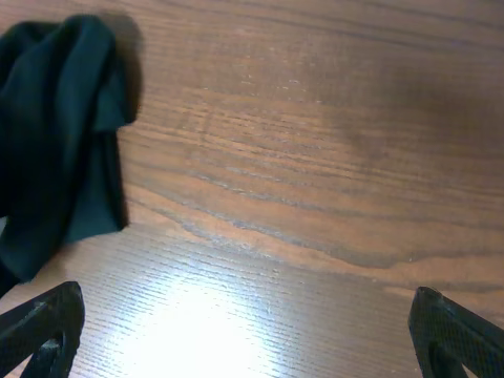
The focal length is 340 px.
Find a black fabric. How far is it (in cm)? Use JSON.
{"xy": [22, 111], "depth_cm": 29.7}
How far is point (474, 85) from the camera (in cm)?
25.9
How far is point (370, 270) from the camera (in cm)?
26.2
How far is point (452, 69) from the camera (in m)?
0.262
